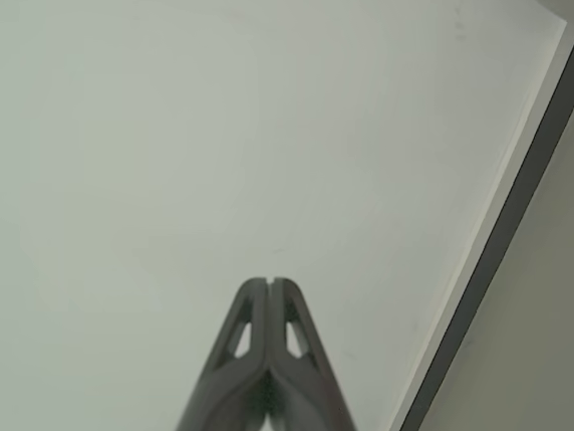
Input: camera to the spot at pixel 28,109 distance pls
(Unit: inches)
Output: Depth: 25.3in.
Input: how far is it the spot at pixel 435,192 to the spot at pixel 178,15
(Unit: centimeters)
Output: They're about 43.1cm apart.
